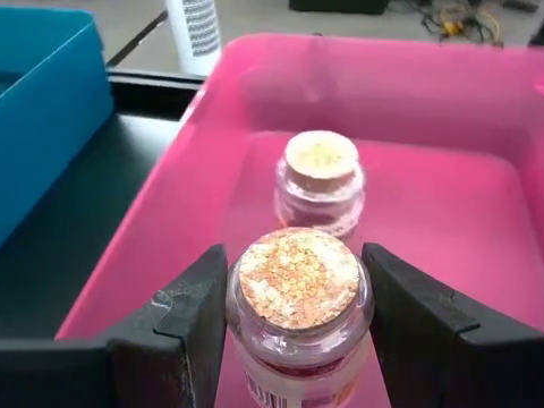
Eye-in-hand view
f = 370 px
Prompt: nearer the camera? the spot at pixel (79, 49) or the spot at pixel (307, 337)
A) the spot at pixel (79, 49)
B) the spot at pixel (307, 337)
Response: B

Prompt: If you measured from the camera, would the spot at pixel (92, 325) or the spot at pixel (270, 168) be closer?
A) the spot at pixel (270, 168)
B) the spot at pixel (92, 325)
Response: B

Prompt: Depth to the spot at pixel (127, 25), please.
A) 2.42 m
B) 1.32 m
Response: A

